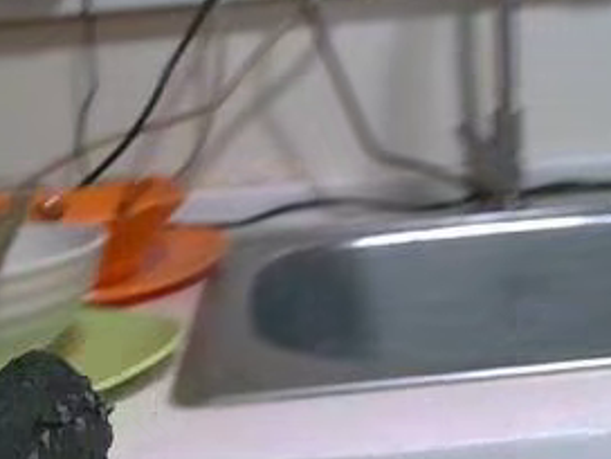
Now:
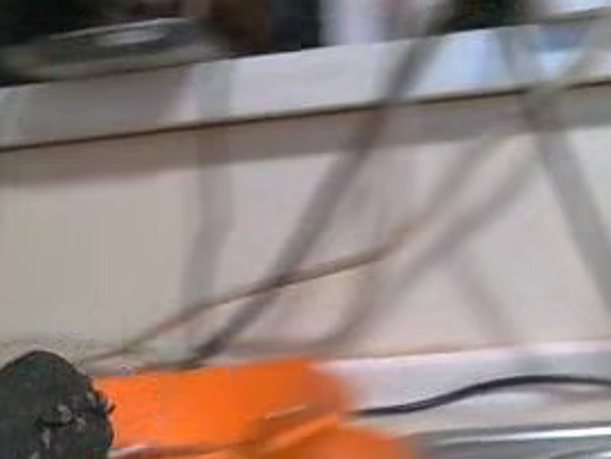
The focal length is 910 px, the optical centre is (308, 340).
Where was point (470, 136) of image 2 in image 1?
[268, 27]
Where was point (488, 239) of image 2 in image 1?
[285, 101]
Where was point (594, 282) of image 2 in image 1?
[357, 132]
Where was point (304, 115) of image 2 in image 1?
[153, 10]
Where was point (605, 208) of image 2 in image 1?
[364, 79]
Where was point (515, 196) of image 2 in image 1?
[303, 71]
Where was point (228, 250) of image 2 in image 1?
[100, 109]
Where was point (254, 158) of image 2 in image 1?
[118, 41]
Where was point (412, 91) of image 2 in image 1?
out of view
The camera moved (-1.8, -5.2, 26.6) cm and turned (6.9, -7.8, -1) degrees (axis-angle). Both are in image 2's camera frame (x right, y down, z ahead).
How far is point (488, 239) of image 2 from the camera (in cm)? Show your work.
In image 1: (285, 101)
Lens distortion: small
Corrected for the turn = (285, 101) rotated by (-6.9, 7.8, 1) degrees = (412, 215)
Disparity in x = 412 - 488 = -76 px
Pixels from centre = 412 - 308 = 104 px
Depth = (focal length * move right - pixels from centre * move ahead) / disparity = (910 * (-1.8) - 104 * 26.6) / (-76) = (-1638 - 2766.4) / (-76) = -4404.4 / (-76) = 58.0 cm
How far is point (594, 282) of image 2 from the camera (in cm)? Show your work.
In image 1: (357, 132)
Lens distortion: small
Corrected for the turn = (357, 132) rotated by (-6.9, 7.8, 1) degrees = (484, 244)
Disparity in x = 484 - 594 = -110 px
Pixels from centre = 484 - 308 = 176 px
Depth = (focal length * move right - pixels from centre * move ahead) / disparity = (910 * (-1.8) - 176 * 26.6) / (-110) = (-1638 - 4681.6) / (-110) = -6319.6 / (-110) = 57.5 cm
